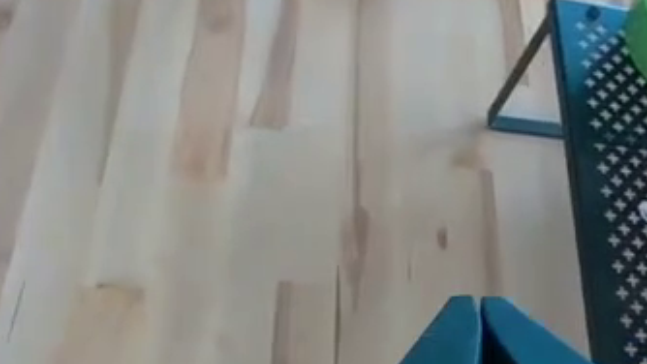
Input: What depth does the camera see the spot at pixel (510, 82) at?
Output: Seen from the camera, the spot at pixel (510, 82) lies at a depth of 50 cm.
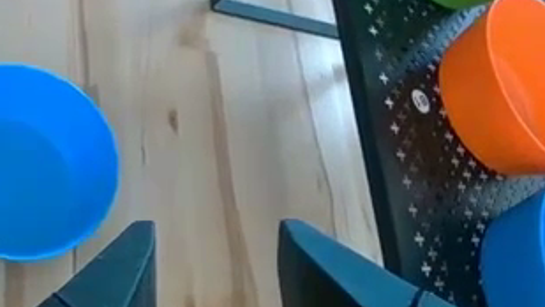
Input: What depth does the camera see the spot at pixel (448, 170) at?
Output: Seen from the camera, the spot at pixel (448, 170) lies at a depth of 36 cm.
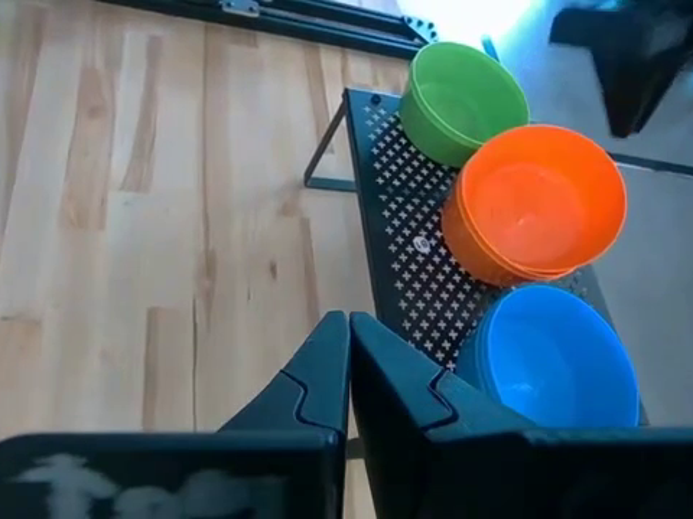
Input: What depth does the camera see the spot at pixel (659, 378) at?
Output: Seen from the camera, the spot at pixel (659, 378) lies at a depth of 196 cm.
